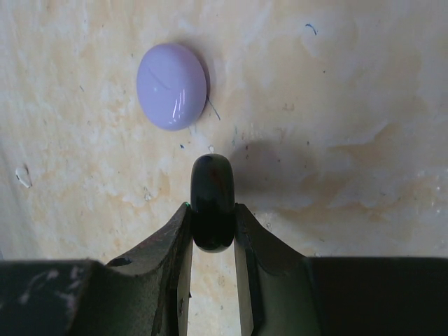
From the camera's point of view, which is nearer: the closed lavender case at 173,85 or the surface at 150,269? Reply in plain English.
The surface at 150,269 is closer.
The surface at 108,275 and the surface at 446,99: how much farther off is the second one? Reply in plain English.
That's about 5.5 cm.
What is the distance between the camera and the round black case at 213,202? Reply in plain English.
It's 12.4 cm away.
Estimate the true distance between the closed lavender case at 173,85 and the round black case at 213,202. Reply in plain English.
Estimated: 6.7 cm.
The surface at 67,69 closer than 40 cm to the lens? Answer yes or no.
Yes.
Depth of the surface at 296,156 from the viewer? Reply in plain English.
Somewhere near 13.4 cm.
